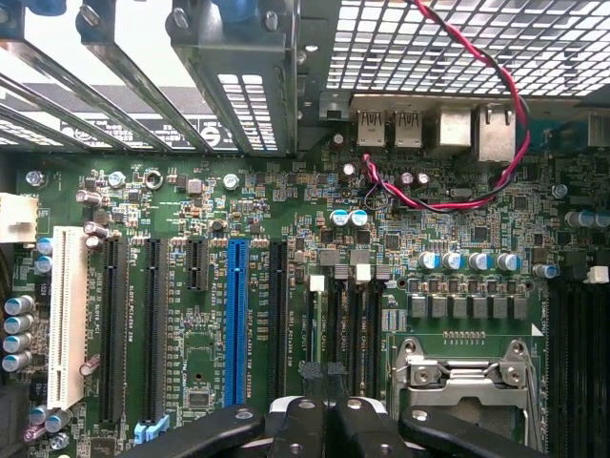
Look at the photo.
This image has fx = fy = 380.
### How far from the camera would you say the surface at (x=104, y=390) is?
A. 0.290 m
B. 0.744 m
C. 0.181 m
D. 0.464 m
C. 0.181 m

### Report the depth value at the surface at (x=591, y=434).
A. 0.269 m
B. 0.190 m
B. 0.190 m

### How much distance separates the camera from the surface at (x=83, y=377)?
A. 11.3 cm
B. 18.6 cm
B. 18.6 cm

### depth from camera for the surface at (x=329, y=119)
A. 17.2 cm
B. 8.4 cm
A. 17.2 cm

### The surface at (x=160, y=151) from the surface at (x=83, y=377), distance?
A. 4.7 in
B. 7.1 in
A. 4.7 in

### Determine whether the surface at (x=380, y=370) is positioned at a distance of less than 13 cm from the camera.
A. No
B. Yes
A. No

